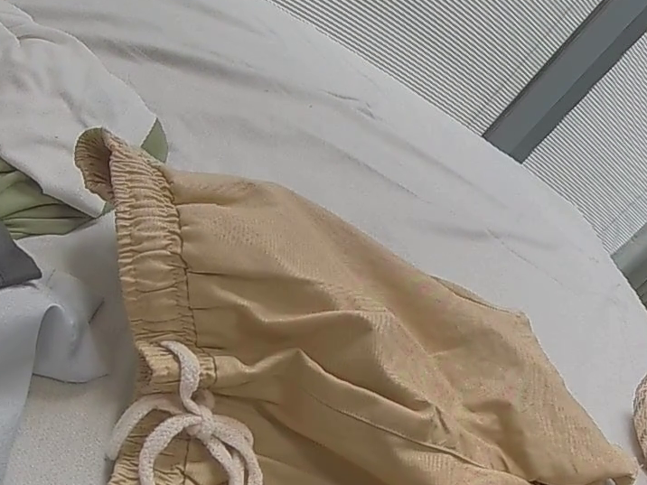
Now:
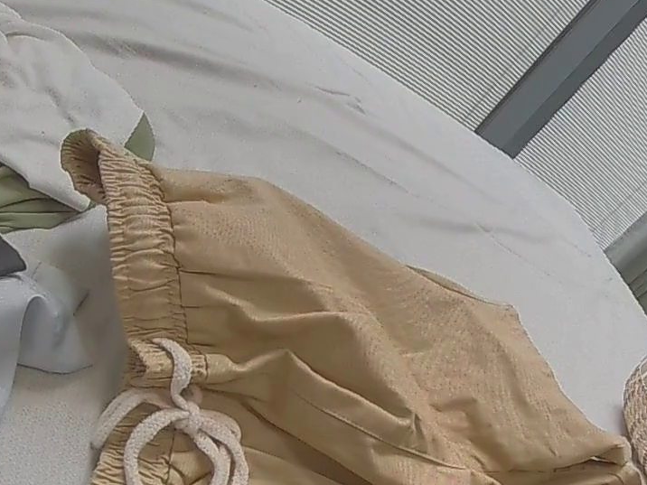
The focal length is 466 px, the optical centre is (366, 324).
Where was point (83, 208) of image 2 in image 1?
[97, 213]
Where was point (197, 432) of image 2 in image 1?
[210, 438]
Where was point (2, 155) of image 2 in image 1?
[15, 160]
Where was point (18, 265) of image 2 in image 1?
[33, 272]
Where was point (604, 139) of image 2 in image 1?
[611, 145]
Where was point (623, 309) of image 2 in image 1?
[632, 316]
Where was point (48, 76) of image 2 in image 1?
[61, 80]
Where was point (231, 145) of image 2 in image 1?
[243, 151]
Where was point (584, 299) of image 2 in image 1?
[592, 305]
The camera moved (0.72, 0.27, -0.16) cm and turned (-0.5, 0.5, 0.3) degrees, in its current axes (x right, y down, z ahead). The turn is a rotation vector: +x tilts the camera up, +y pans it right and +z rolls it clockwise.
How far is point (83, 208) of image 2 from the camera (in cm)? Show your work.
Match in image 1: (97, 213)
Lens distortion: too large to triangulate
Depth by eye ≈ 25.8 cm
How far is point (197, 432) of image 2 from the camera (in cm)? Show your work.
Match in image 1: (210, 438)
Lens distortion: too large to triangulate
Depth by eye ≈ 20.0 cm
